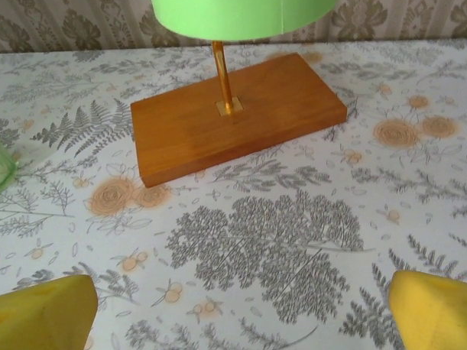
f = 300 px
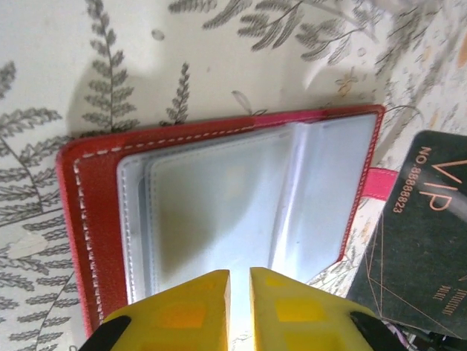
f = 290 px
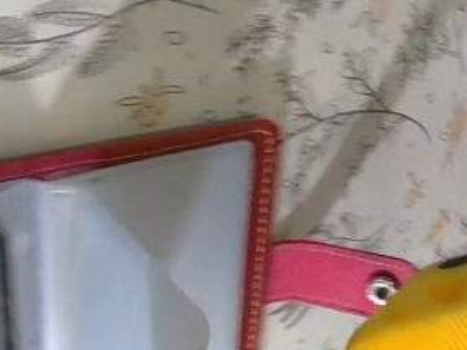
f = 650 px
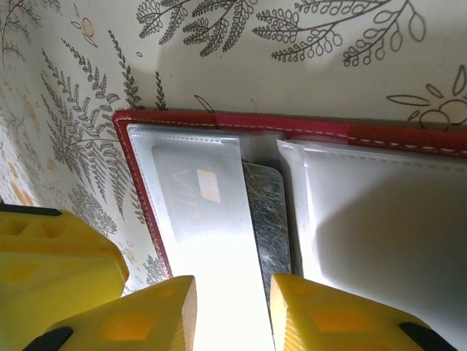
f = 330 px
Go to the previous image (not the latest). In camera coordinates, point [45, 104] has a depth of 131 mm.
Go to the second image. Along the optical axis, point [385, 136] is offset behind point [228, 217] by 94 mm.
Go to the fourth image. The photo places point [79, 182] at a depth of 222 mm.
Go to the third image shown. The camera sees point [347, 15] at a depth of 200 mm.
